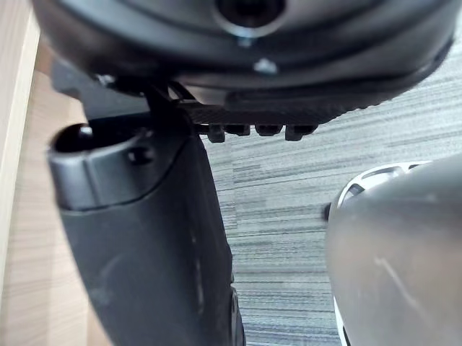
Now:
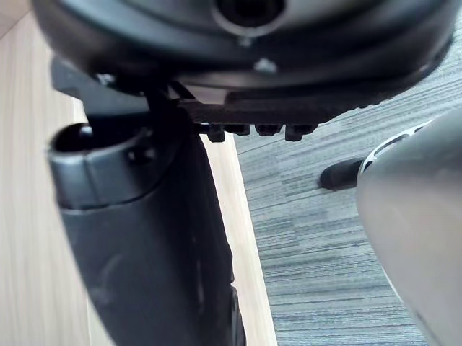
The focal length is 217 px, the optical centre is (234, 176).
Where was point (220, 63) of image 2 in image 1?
on the gripper
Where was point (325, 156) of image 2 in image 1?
[271, 150]
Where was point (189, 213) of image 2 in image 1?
on the gripper
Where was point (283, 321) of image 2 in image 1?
hidden
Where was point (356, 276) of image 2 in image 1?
[280, 260]
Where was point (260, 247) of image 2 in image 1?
hidden
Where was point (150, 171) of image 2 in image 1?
on the gripper
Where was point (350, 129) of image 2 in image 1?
hidden
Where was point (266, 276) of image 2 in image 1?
hidden
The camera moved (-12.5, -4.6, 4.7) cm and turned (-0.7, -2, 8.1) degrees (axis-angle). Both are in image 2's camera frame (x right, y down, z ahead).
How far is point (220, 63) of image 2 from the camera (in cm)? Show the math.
In image 1: it moves with the camera, so can't triangulate
Depth ≈ 4.5 cm
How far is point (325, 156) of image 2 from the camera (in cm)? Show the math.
In image 1: (271, 150)
Lens distortion: small
Corrected for the turn = (271, 150) rotated by (0.7, 2, -8.1) degrees = (275, 142)
Disparity in x = 275 - 325 = -50 px
Pixels from centre = 275 - 234 = 41 px
Depth = (focal length × move right - pixels from centre × move ahead) / disparity = (217 × (-12.5) - 41 × 4.7) / (-50) = (-2712.5 - 192.7) / (-50) = -2905.2 / (-50) = 58.1 cm
